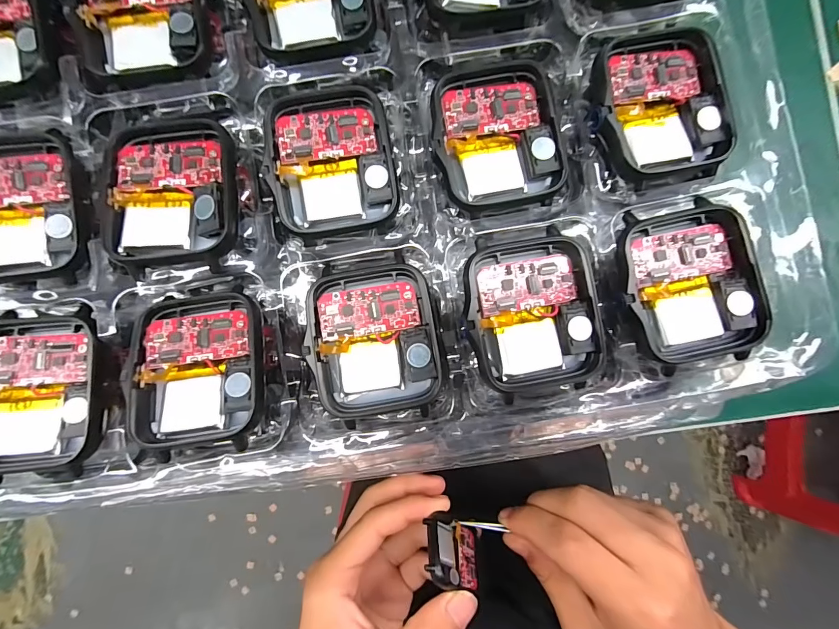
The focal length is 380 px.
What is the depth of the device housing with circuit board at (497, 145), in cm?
11.7
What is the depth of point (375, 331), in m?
0.112
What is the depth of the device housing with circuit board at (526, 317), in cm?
11.2
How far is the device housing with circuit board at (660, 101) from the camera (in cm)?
11.4
